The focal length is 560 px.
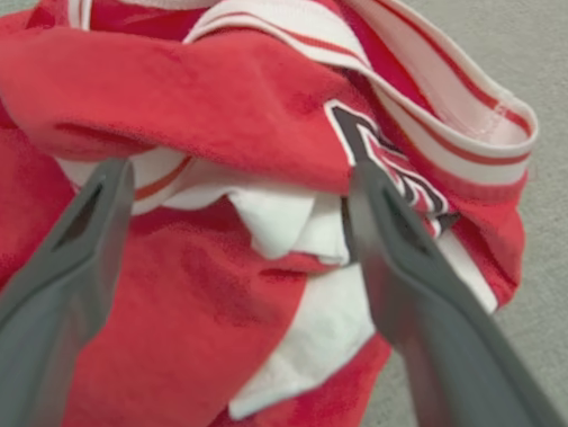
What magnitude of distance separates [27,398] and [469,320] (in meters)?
0.056

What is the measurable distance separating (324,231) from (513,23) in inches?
12.34

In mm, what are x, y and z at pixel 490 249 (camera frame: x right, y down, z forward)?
(63, 10, 174)

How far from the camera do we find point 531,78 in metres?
0.327

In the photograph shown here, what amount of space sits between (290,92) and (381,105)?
0.034m

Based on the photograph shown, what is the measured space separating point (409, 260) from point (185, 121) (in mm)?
58

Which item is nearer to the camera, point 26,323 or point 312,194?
point 26,323

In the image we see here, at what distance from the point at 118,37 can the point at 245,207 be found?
50 millimetres

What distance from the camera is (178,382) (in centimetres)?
12.9

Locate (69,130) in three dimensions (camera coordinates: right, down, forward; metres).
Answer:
(-0.046, -0.018, 0.113)

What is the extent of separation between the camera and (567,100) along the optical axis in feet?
1.044

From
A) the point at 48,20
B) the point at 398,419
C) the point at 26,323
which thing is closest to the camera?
the point at 26,323

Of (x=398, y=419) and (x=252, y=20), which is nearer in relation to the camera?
(x=252, y=20)

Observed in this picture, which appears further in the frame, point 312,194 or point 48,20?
point 48,20

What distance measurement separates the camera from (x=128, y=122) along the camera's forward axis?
112 millimetres

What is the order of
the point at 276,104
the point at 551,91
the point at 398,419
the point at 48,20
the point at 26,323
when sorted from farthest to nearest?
the point at 551,91 > the point at 398,419 > the point at 48,20 > the point at 276,104 > the point at 26,323

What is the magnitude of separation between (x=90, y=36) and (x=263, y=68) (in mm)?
42

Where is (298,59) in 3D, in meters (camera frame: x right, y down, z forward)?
(0.003, -0.039, 0.134)

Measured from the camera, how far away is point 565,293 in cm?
23.3

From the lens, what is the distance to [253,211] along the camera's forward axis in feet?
0.401

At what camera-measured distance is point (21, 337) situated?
69mm

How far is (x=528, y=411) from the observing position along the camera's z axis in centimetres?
6.5

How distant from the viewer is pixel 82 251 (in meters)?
0.081
